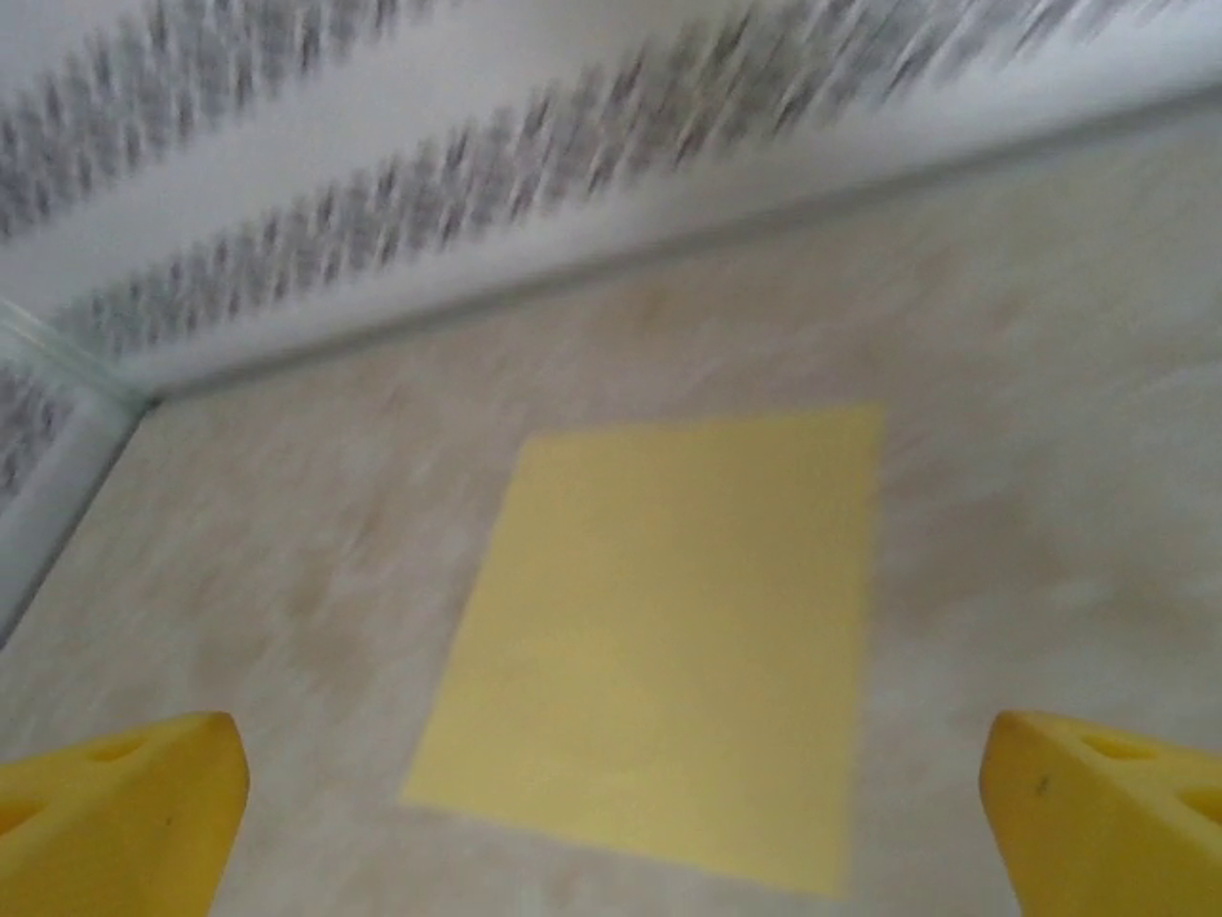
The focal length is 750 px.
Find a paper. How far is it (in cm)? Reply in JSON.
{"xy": [646, 698], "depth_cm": 30.3}
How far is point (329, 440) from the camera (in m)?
0.53
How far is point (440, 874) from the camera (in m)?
0.30
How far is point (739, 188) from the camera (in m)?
0.44
